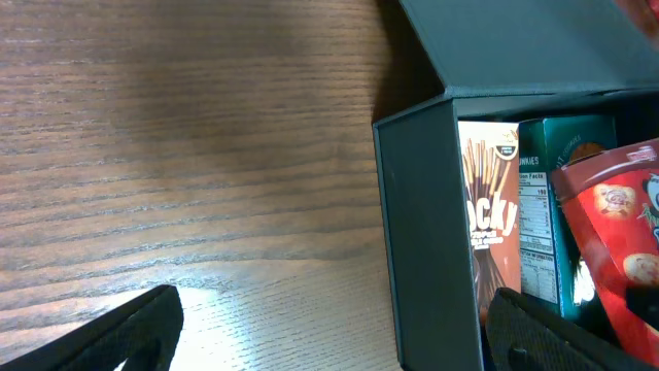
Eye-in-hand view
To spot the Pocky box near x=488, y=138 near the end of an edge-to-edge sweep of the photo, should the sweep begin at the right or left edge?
left
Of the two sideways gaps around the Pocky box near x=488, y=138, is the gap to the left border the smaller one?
no
